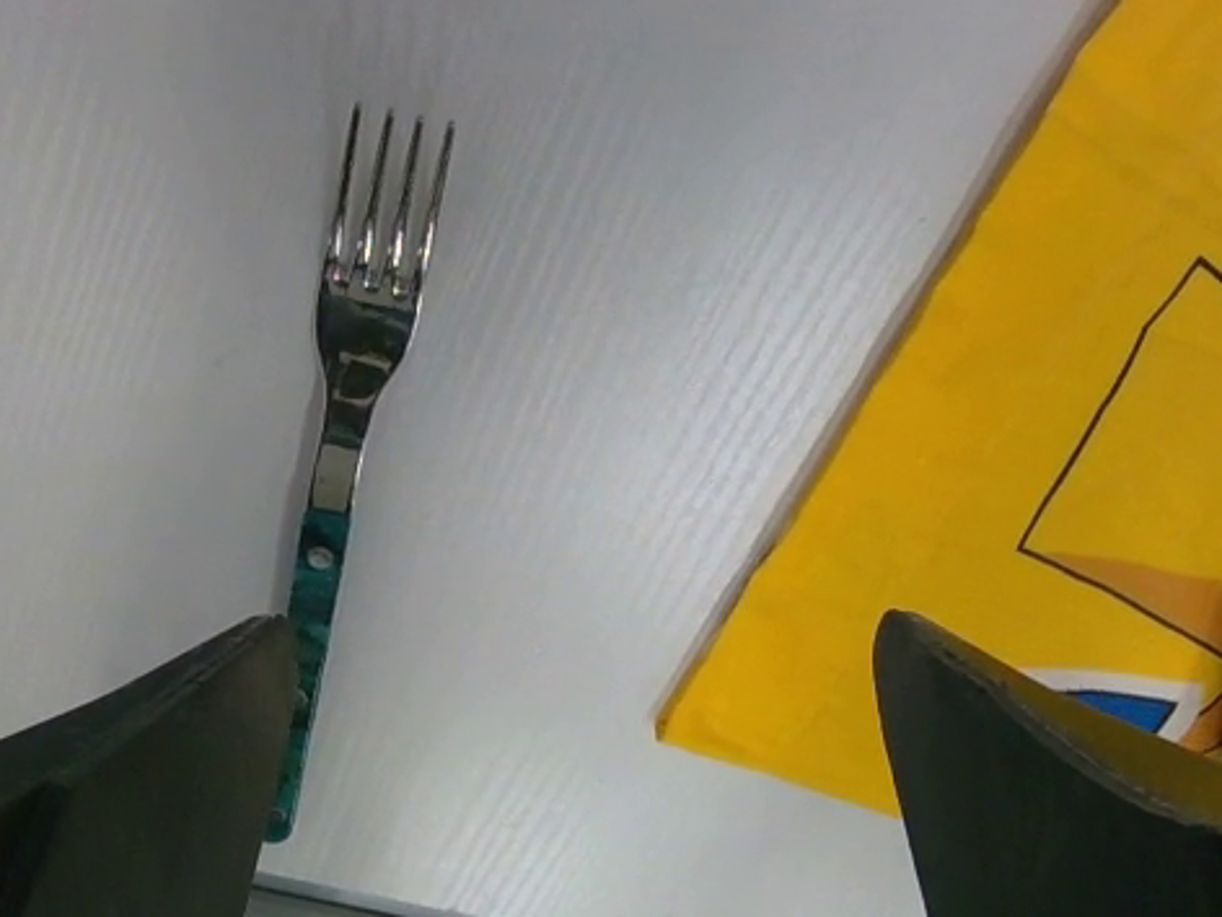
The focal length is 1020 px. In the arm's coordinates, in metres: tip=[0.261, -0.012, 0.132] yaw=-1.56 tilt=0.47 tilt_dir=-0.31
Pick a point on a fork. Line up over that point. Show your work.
Fork: at (368, 281)
Spot straight below the gripper: (512, 390)
Error right in the picture ≈ -0.034 m
Error up in the picture ≈ 0.029 m
Picture right, in the arm's axes = (cos(yaw), sin(yaw)) = (cos(-1.56), sin(-1.56)) = (0.011, -1.000)
Picture up, in the arm's axes = (-sin(yaw), cos(yaw)) = (1.000, 0.011)
Move = error right × picture right + error up × picture up = -0.034 × (0.011, -1.000) + 0.029 × (1.000, 0.011) = (0.029, 0.034) m
New position = tip + move = (0.261, -0.012) + (0.029, 0.034) = (0.290, 0.022) m
Length of the move = √(0.029² + 0.034²) = 0.045 m
Lined up already (within 0.02 m)? 0.045 ≥ 0.02, so no
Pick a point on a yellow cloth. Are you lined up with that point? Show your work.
Yellow cloth: at (1117, 441)
Spot straight below the gripper: (512, 390)
Error right in the picture ≈ 0.169 m
Error up in the picture ≈ -0.022 m
Picture right, in the arm's axes = (cos(yaw), sin(yaw)) = (cos(-1.56), sin(-1.56)) = (0.011, -1.000)
Picture up, in the arm's axes = (-sin(yaw), cos(yaw)) = (1.000, 0.011)
Move = error right × picture right + error up × picture up = 0.169 × (0.011, -1.000) + (-0.022) × (1.000, 0.011) = (-0.020, -0.169) m
New position = tip + move = (0.261, -0.012) + (-0.020, -0.169) = (0.241, -0.181) m
Length of the move = √((-0.020)² + (-0.169)²) = 0.170 m
Lined up (within 0.02 m)? 0.170 ≥ 0.02, so no
